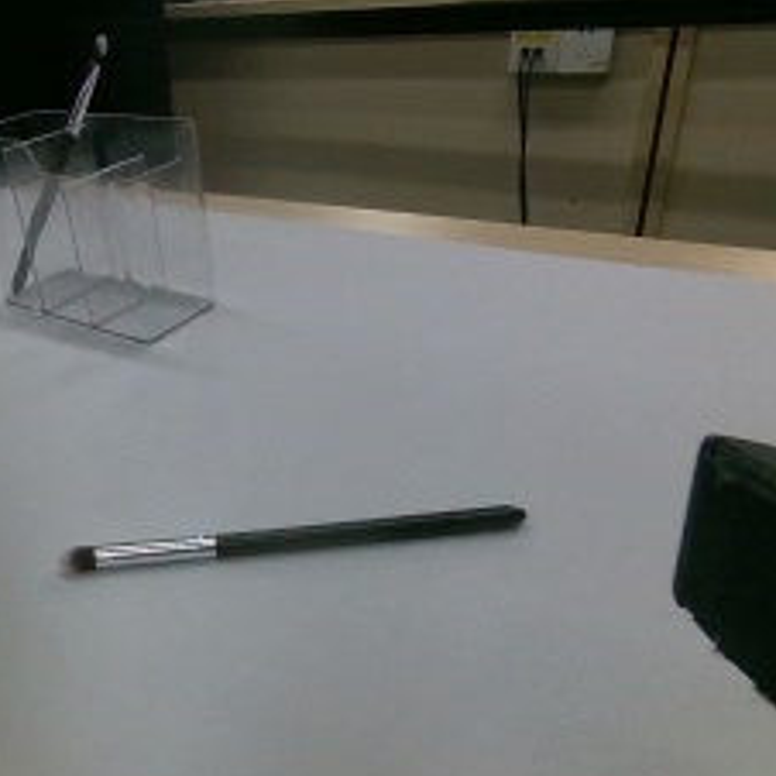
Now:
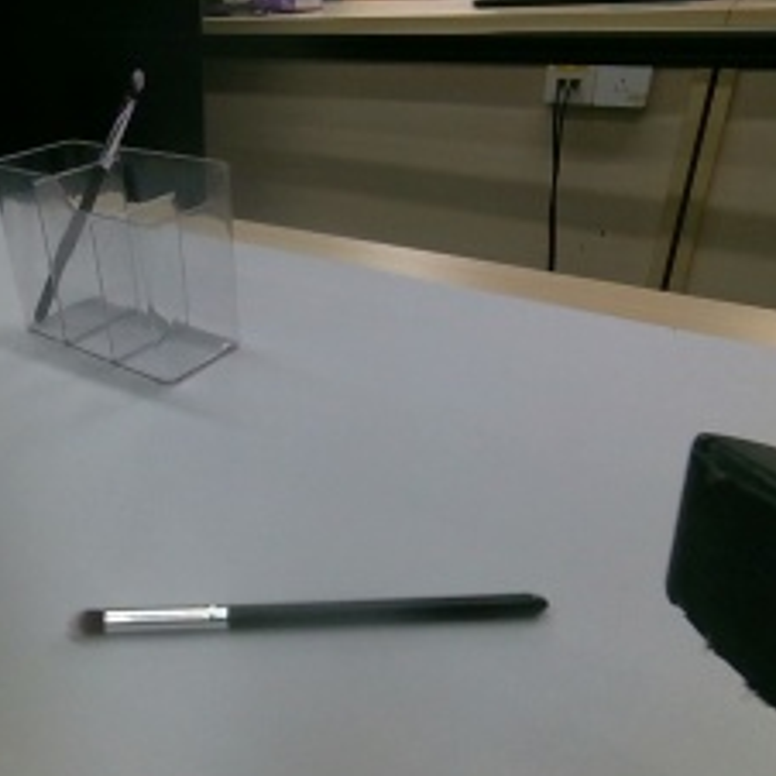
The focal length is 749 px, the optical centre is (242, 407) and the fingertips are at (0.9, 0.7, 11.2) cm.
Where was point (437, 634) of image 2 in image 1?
[420, 550]
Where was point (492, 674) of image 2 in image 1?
[474, 581]
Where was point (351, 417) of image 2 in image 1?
[330, 362]
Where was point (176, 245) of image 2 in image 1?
[148, 206]
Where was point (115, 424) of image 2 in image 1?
[96, 382]
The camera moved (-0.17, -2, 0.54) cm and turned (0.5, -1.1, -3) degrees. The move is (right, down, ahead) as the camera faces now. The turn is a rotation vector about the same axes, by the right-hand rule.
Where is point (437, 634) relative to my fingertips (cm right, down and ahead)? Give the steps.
In image 1: (420, 550)
Lens distortion: small
With the camera's turn undone = (420, 550) rotated by (-0.5, 1.1, 3) degrees = (428, 567)
Parallax in y = 567 − 634 = -67 px
Pixels from centre = 567 − 407 = 160 px
Depth = (focal length × move down − pixels from centre × move ahead) ÷ parallax = (749 × (-2) − 160 × 0.54) ÷ (-67) = (-1498 − 86.4) ÷ (-67) = -1584.4 ÷ (-67) = 23.6 cm
Right of the camera = (x − centre x) × depth ÷ focal length = (437 − 242) × 23.6 ÷ 749 = 6.1 cm
Down from the camera = (y − centre y) × depth ÷ focal length = (634 − 407) × 23.6 ÷ 749 = 7.2 cm
Offset = (right, down, depth) − fingertips = (6.1, 7.2, 23.6) − (0.9, 0.7, 11.2) = (5.2, 6.5, 12.4) cm
If I closed now, would that point be between the fingertips? no
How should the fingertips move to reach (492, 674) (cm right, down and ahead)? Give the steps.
In image 1: (474, 581)
Lens distortion: small
With the camera's turn undone = (474, 581) rotated by (-0.5, 1.1, 3) degrees = (481, 601)
Parallax in y = 601 − 674 = -73 px
Pixels from centre = 601 − 407 = 194 px
Depth = (focal length × move down − pixels from centre × move ahead) ÷ parallax = (749 × (-2) − 194 × 0.54) ÷ (-73) = (-1498 − 104.76) ÷ (-73) = -1602.76 ÷ (-73) = 22.0 cm
Right of the camera = (x − centre x) × depth ÷ focal length = (492 − 242) × 22.0 ÷ 749 = 7.3 cm
Down from the camera = (y − centre y) × depth ÷ focal length = (674 − 407) × 22.0 ÷ 749 = 7.8 cm
Offset = (right, down, depth) − fingertips = (7.3, 7.8, 22.0) − (0.9, 0.7, 11.2) = (6.4, 7.1, 10.8) cm
If I closed now, would that point be between the fingertips? no
